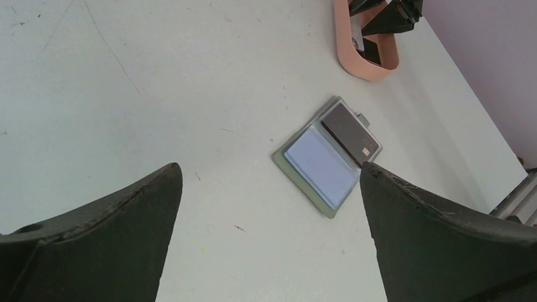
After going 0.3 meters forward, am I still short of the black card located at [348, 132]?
no

